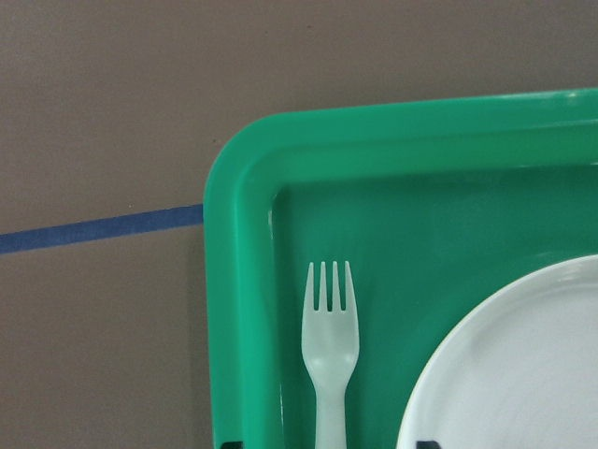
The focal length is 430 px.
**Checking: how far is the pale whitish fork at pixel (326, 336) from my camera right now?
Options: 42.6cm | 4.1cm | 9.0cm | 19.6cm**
19.6cm

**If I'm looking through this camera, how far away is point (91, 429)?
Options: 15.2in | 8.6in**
8.6in

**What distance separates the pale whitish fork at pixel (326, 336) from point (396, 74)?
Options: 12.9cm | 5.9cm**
12.9cm

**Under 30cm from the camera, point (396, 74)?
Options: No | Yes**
Yes

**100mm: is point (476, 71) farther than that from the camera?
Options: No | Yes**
Yes

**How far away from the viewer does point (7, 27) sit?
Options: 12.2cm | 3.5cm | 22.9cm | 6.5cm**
22.9cm

